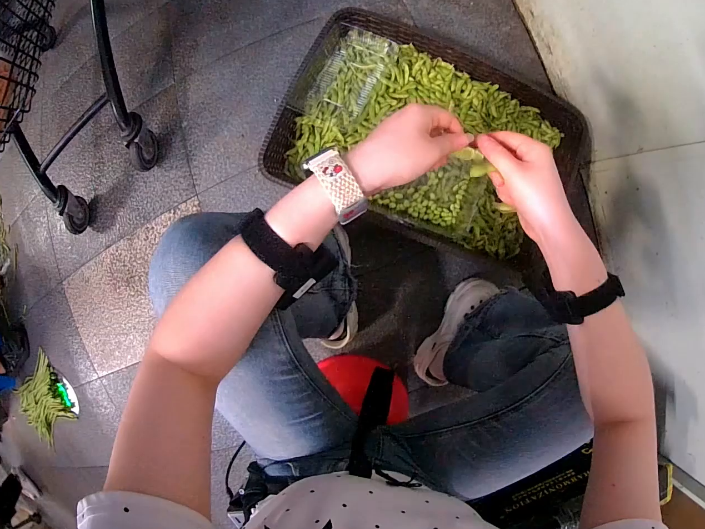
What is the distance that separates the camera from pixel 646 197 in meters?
0.50

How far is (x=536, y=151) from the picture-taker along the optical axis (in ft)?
0.85

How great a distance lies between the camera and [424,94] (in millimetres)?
632

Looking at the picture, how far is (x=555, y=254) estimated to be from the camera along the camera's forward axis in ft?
0.84

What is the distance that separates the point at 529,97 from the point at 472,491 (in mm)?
783

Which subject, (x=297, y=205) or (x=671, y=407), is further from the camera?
(x=671, y=407)

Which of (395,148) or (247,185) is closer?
(395,148)

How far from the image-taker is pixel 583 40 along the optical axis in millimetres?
490

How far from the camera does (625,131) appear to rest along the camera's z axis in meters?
0.50

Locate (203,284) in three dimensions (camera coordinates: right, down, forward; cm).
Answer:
(-11.1, 1.5, 23.5)

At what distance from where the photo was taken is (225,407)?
1.181 ft

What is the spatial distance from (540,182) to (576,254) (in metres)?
0.07

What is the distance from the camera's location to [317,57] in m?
0.60

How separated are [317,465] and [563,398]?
0.32m

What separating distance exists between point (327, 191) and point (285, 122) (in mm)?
466

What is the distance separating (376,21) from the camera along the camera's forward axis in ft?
1.91

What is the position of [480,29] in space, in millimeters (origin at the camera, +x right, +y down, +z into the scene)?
(286, -591, 661)

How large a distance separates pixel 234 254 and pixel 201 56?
765 millimetres

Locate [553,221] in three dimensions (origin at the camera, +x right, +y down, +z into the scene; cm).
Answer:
(16.5, -3.5, 24.7)

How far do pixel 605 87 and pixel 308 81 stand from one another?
62.6cm
